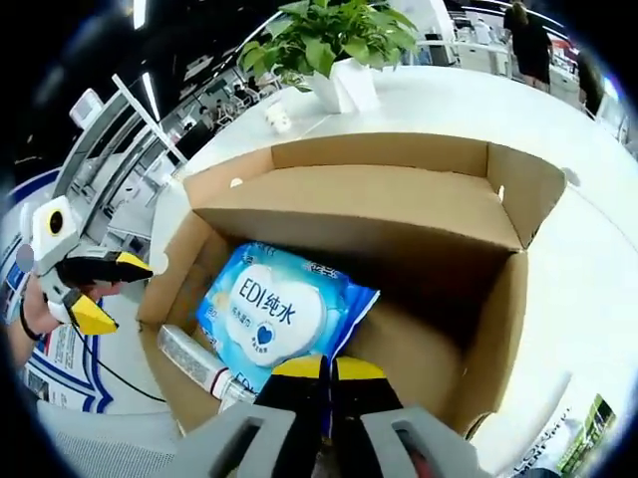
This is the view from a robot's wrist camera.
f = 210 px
Does the spot at (264, 228) lie beyond 8 cm of the camera? Write 1 for yes and 0 for no. -> 1
Distance of the spot at (402, 398) from the lens? Use a full sentence. -> The camera sees the spot at (402, 398) at a depth of 11.5 cm.
What depth would a depth sensor at the camera report for the spot at (207, 380)? Use a full sentence. -> The z-distance from the camera to the spot at (207, 380) is 12.9 cm.
